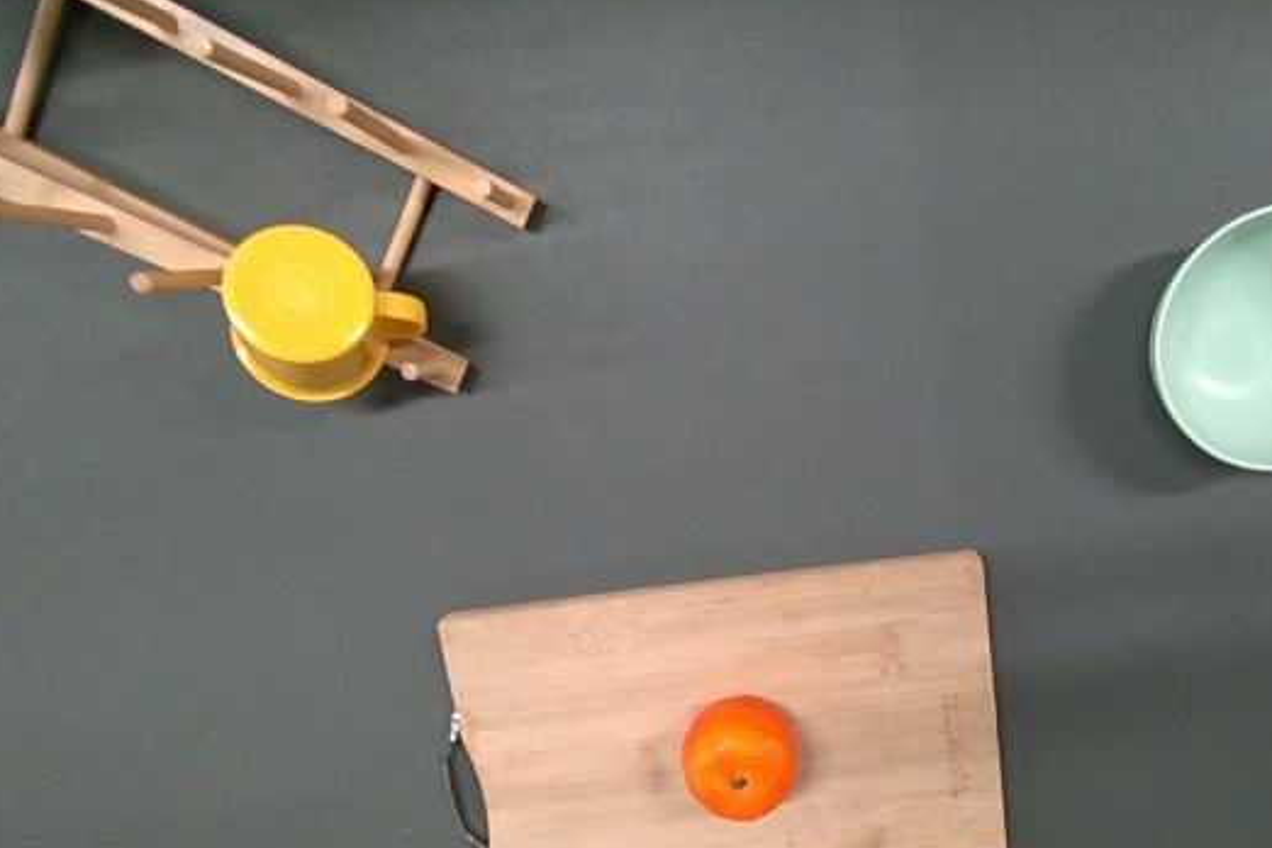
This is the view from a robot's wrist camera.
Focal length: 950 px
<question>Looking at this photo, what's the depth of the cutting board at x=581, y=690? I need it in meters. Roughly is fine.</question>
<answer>Close to 0.58 m.</answer>
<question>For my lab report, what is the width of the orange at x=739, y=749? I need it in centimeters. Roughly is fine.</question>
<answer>7 cm, roughly.</answer>
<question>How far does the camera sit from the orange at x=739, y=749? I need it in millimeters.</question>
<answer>It's 530 mm away.</answer>
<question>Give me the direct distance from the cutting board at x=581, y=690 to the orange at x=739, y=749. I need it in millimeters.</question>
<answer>115 mm or so.</answer>
